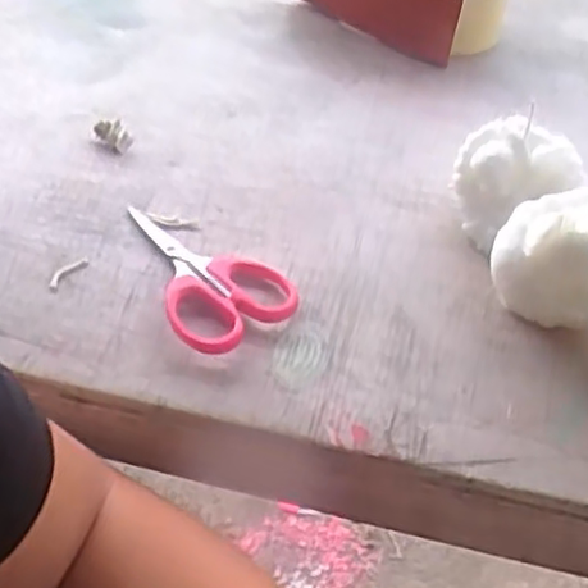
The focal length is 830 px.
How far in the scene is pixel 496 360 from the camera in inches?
15.58

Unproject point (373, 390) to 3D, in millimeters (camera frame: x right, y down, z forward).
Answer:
(36, 44, 381)

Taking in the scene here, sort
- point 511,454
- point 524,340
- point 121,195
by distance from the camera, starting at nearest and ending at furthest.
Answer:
1. point 511,454
2. point 524,340
3. point 121,195

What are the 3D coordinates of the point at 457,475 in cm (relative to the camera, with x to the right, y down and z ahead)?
(6.9, 7.7, 35.3)

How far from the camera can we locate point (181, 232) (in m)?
0.445

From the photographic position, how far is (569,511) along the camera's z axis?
347mm

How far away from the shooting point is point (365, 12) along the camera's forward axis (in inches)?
24.70

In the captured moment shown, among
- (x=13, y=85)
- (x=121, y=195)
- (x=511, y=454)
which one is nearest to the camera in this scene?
(x=511, y=454)

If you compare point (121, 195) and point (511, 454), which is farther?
point (121, 195)

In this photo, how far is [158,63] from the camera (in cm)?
56.8

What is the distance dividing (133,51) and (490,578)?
2.700 ft

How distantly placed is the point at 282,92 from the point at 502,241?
0.223 m

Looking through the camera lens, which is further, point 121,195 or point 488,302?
point 121,195

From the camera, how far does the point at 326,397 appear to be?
37.6 cm

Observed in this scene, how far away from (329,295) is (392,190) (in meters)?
0.096

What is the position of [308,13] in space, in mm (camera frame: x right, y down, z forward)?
(11, -225, 654)

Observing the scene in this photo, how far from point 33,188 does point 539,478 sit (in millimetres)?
305

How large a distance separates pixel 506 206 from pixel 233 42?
0.268m

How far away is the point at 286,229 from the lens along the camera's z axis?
0.452 m

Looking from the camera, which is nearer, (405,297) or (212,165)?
(405,297)

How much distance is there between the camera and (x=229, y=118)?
0.525m

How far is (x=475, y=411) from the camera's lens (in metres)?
0.376

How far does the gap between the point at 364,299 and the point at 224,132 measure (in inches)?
6.24
